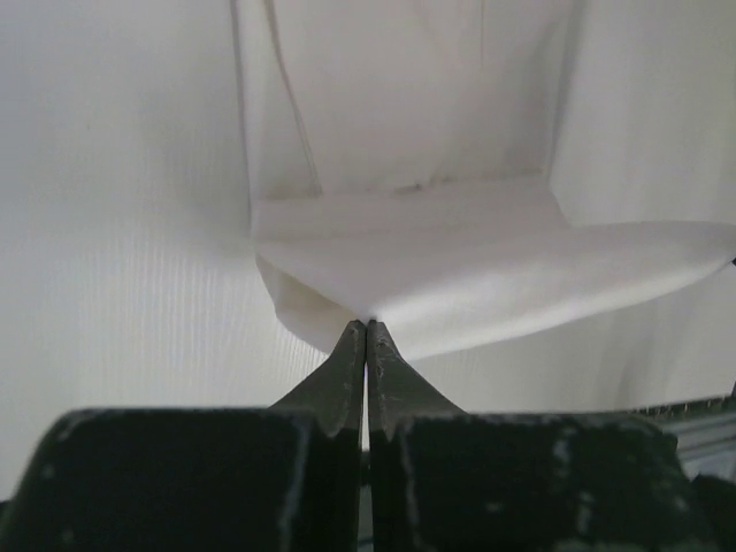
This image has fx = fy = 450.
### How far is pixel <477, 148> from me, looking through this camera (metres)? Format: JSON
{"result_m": 0.341}

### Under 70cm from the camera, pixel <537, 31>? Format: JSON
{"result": true}

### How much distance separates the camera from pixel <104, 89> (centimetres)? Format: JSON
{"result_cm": 23.7}

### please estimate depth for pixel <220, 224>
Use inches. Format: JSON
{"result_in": 11.0}

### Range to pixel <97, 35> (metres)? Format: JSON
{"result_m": 0.230}

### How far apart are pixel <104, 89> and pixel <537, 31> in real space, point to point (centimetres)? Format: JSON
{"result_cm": 29.9}

